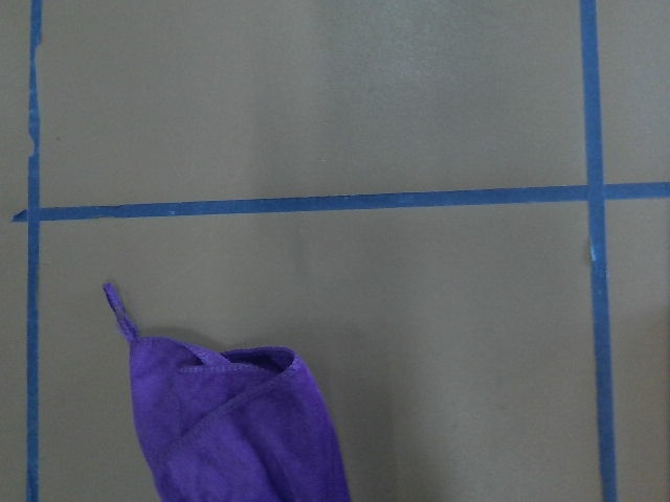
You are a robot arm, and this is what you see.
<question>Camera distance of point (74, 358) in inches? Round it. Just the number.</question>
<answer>14</answer>
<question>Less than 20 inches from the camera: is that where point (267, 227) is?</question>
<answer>yes</answer>
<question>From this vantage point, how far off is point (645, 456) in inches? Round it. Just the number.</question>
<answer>12</answer>
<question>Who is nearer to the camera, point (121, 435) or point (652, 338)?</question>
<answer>point (652, 338)</answer>
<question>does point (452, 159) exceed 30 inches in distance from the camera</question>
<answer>no</answer>
